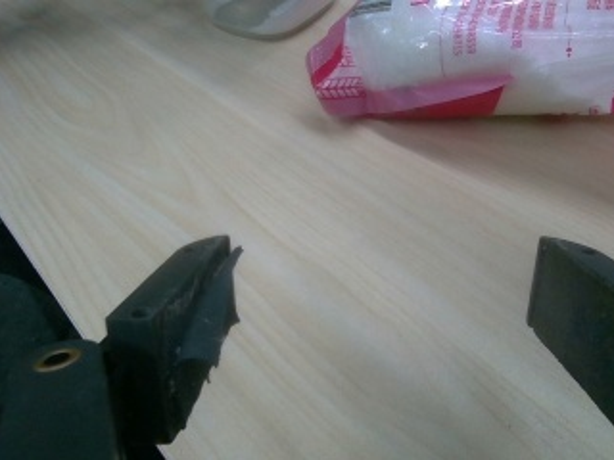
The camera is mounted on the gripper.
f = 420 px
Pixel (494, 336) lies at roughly 12.8 cm from the camera.
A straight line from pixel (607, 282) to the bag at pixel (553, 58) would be 10.2 cm long.
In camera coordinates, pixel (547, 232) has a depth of 14.5 cm.
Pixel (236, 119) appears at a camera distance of 21.3 cm.
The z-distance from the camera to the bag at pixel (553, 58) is 13.7 cm.
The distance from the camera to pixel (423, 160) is 17.6 cm.
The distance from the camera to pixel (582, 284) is 7.6 cm.
